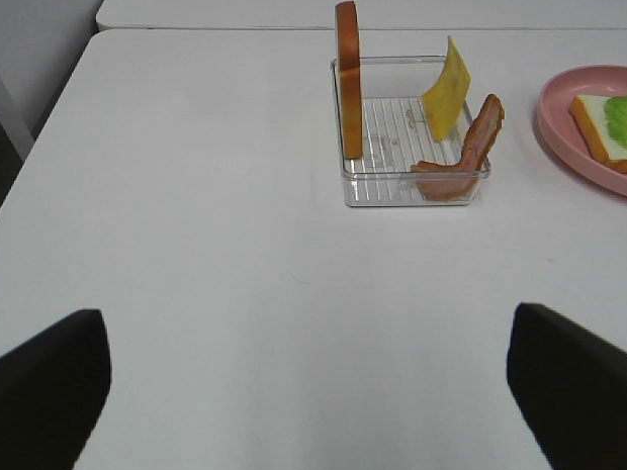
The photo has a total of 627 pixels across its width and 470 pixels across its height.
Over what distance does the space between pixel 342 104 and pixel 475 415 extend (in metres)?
0.286

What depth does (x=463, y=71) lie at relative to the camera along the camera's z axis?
491 millimetres

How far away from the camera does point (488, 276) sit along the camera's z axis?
16.94 inches

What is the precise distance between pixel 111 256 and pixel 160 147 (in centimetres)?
14.3

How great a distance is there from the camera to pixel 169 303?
0.407 m

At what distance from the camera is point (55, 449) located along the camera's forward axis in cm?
9.9

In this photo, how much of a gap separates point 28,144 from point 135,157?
160mm

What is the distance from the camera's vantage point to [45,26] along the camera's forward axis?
22.99 inches

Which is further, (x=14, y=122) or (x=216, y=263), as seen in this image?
(x=14, y=122)

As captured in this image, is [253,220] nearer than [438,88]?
Yes

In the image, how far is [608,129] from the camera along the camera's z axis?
512mm

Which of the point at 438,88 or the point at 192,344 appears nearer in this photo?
the point at 192,344

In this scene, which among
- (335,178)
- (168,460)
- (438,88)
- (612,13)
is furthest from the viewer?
(612,13)

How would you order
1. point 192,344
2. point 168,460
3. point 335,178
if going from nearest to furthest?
point 168,460 → point 192,344 → point 335,178

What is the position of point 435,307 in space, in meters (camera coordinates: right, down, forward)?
(0.099, 0.059, 0.410)

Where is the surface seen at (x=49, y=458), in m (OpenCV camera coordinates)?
(-0.050, 0.042, 0.097)

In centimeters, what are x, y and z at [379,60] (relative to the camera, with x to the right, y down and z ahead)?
(7.5, -19.7, 55.6)

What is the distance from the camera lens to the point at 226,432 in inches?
13.63

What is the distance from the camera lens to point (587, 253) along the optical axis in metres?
0.448

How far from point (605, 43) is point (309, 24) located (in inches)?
15.61

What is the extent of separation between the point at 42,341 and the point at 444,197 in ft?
1.371

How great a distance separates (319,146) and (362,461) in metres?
0.313

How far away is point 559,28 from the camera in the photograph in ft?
2.263
